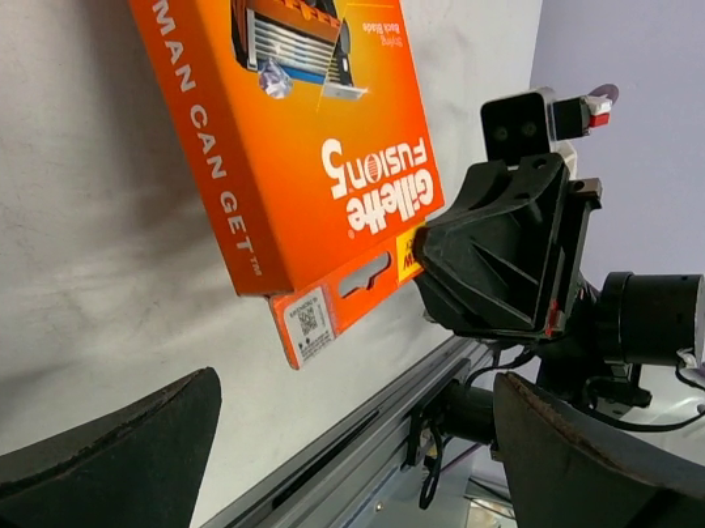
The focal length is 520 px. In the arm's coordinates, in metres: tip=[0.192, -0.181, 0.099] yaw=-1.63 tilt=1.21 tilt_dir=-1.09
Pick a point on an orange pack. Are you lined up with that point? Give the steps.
Orange pack: pixel (292, 94)
Going straight down, the gripper lands at: (136, 328)
Offset right in the image: about 0.011 m
Offset up in the image: about 0.076 m
Image right, in the arm's axes = (cos(yaw), sin(yaw)) = (cos(-1.63), sin(-1.63)) = (-0.059, -0.998)
Image up, in the arm's axes = (-sin(yaw), cos(yaw)) = (0.998, -0.059)
Move = offset right * image right + offset up * image up = 0.011 * (-0.059, -0.998) + 0.076 * (0.998, -0.059) = (0.075, -0.015) m
Target = tip + move = (0.192, -0.181) + (0.075, -0.015) = (0.267, -0.196) m
Distance to move = sqrt(0.075^2 + (-0.015)^2) = 0.076 m
Lined up (within 0.02 m)? 0.076 >= 0.02, so no
